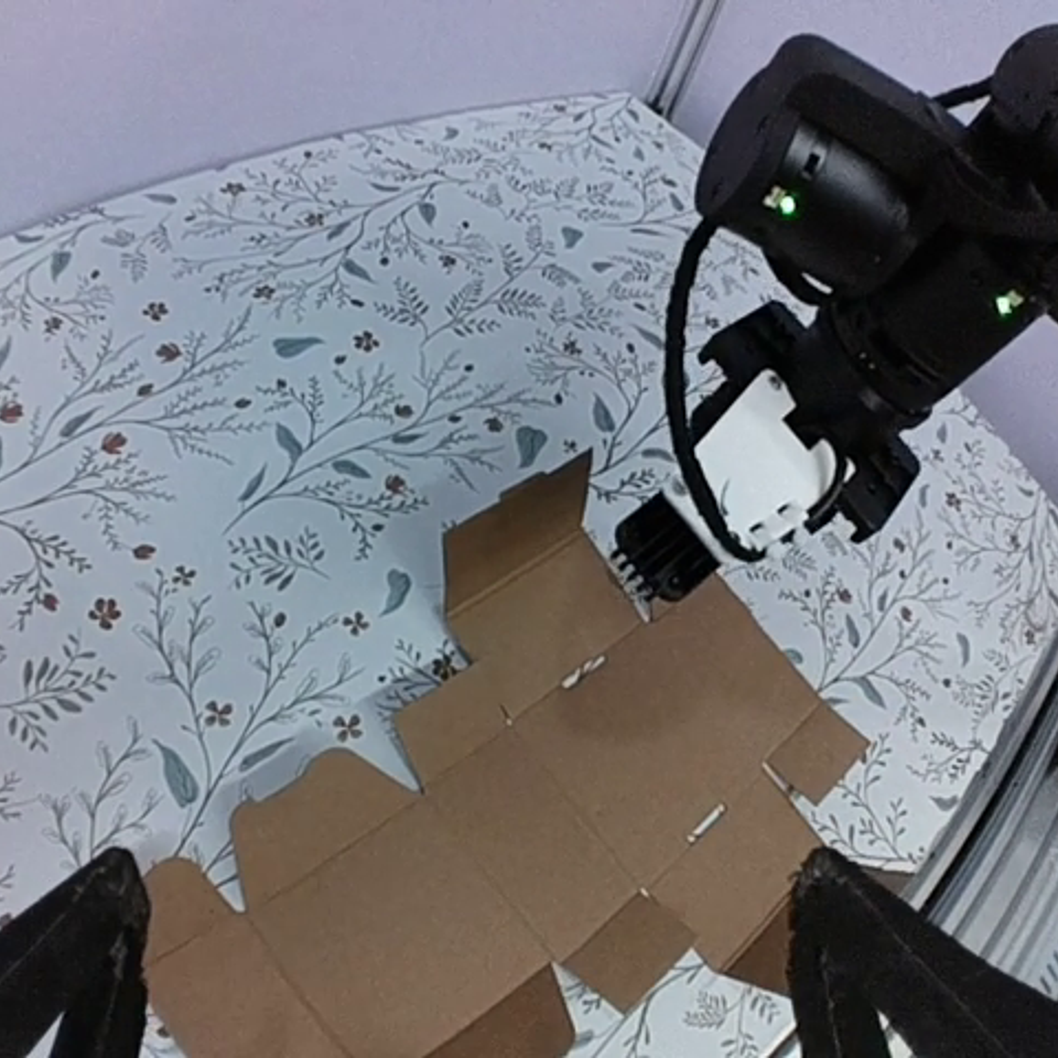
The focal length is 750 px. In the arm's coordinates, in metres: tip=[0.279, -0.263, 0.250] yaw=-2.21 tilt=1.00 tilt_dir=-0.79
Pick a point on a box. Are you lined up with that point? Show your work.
Box: pixel (602, 825)
Spot straight below the gripper: (344, 922)
Gap right in the picture ≈ 0.124 m
Gap up in the picture ≈ 0.050 m
Picture right, in the arm's axes = (cos(yaw), sin(yaw)) = (cos(-2.21), sin(-2.21)) = (-0.597, -0.803)
Picture up, in the arm's axes = (-sin(yaw), cos(yaw)) = (0.803, -0.597)
Move = gap right × picture right + gap up × picture up = 0.124 × (-0.597, -0.803) + 0.050 × (0.803, -0.597) = (-0.034, -0.129) m
Goal = tip + move = (0.279, -0.263) + (-0.034, -0.129) = (0.245, -0.392) m
Length of the move = √((-0.034)² + (-0.129)²) = 0.133 m
Lined up (within 0.02 m)? 0.133 ≥ 0.02, so no
